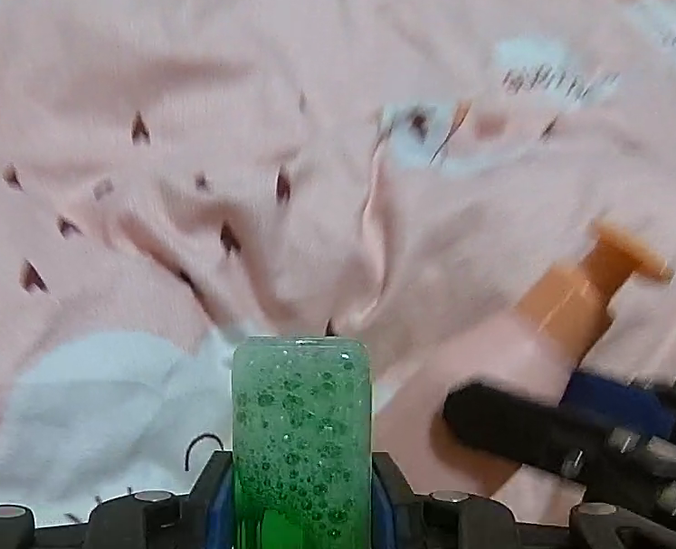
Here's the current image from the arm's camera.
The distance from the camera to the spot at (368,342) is 312 millimeters.
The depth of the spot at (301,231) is 307 millimeters.
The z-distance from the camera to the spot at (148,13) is 355 millimeters.
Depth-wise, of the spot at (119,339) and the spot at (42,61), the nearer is the spot at (119,339).
